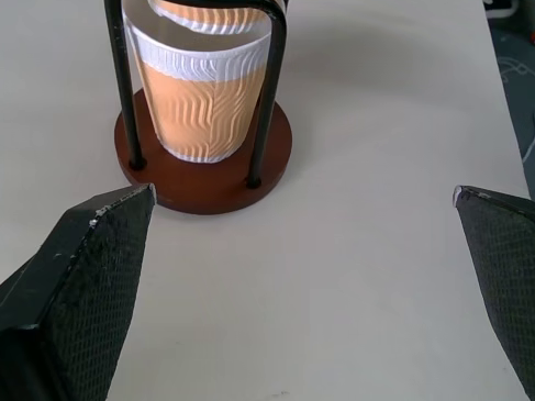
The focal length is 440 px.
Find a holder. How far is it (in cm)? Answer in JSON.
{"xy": [223, 187], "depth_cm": 23.7}
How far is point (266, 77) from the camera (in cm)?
18.1
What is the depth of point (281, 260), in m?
0.23
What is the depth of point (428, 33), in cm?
36.5
